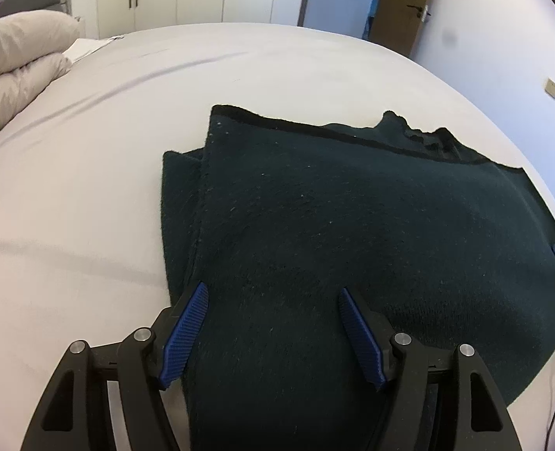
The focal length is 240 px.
- Locate the white bed and estimate the distance from the camera (cm).
- (x=84, y=171), 16 cm
- Could you work out the distance between the spot at pixel (x=279, y=261) and the dark green knit garment near (x=357, y=230)? A rough figure will do. Use a full sentence.
- A straight line from the spot at pixel (x=279, y=261) to the dark green knit garment near (x=357, y=230) would be 5 cm long.
